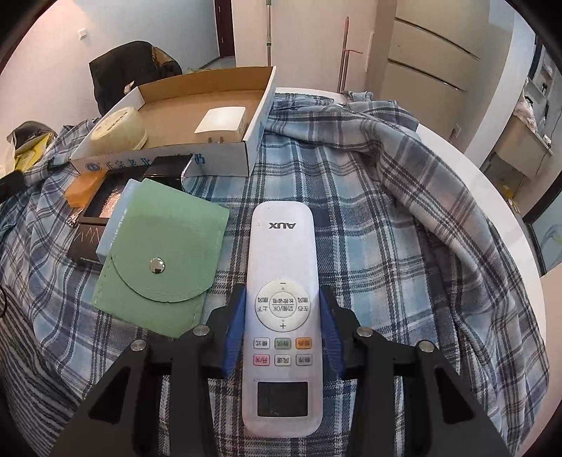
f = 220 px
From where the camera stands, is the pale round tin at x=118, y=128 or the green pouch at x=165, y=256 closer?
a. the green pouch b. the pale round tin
a
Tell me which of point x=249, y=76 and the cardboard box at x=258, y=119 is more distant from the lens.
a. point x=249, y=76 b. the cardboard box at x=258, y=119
a
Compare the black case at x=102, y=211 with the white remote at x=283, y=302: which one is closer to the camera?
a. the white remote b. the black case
a
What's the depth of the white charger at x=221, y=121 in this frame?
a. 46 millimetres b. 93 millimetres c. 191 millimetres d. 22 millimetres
c
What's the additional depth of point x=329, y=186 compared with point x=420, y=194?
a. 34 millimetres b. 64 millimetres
a
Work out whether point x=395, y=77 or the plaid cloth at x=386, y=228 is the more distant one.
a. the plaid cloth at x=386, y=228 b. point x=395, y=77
b
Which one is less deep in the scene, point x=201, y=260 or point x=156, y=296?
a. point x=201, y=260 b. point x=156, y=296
b
